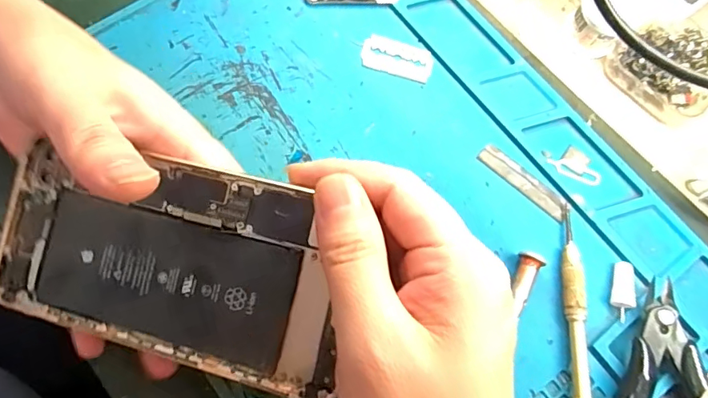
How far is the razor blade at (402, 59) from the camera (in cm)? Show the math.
Edge pixels: (361, 49), (433, 68)
True size ≈ 4.5 cm
Apparent size = sqrt((433 - 361)^2 + (68 - 49)^2) = 74 px
Focal length ≈ 500 px
Distance = focal length * true size / apparent size = 500 * 4.5 / 74 = 30.4 cm
